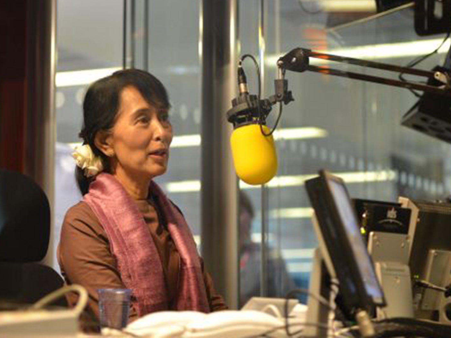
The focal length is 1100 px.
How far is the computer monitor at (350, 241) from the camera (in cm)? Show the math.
Opposite edges: (321, 170), (370, 311)
Physical size across the view ≈ 29.0 cm
Apparent size = √((370 - 321)² + (311 - 170)²) = 149 px
Distance from the camera = focal length · physical size / apparent size = 1100 · 29.0 / 149 = 214.1 cm
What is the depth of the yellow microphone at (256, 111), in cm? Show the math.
Opposite edges: (280, 77), (256, 186)
Physical size across the view ≈ 30.3 cm
Apparent size = √((280 - 256)² + (186 - 77)²) = 112 px
Distance from the camera = focal length · physical size / apparent size = 1100 · 30.3 / 112 = 297.6 cm
